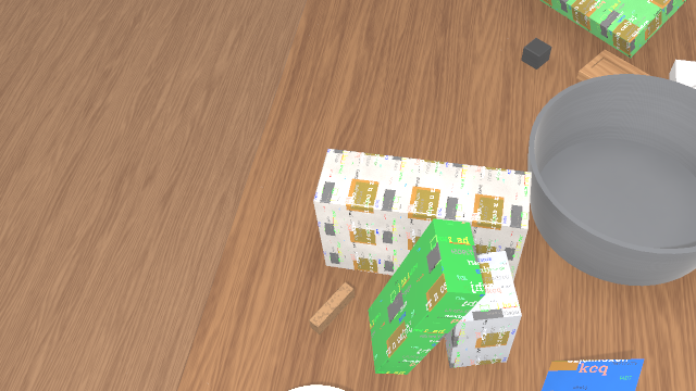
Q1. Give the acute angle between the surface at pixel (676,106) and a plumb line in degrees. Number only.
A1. 8

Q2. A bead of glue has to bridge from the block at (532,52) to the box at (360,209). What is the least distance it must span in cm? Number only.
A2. 23.7

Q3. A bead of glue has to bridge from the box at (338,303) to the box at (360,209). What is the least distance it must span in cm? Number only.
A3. 2.3

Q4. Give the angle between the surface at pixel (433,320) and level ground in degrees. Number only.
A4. 90

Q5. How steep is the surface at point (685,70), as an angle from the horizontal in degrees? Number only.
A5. 0

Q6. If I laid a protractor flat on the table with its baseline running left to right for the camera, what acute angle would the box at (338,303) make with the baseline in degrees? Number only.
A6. 49

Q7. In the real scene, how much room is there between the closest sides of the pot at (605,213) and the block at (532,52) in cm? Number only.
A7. 10.6

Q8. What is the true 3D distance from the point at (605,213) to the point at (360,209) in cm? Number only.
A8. 26.7

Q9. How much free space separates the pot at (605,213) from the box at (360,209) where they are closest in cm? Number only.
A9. 1.5

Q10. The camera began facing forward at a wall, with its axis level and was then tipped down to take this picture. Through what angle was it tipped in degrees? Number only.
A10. 55

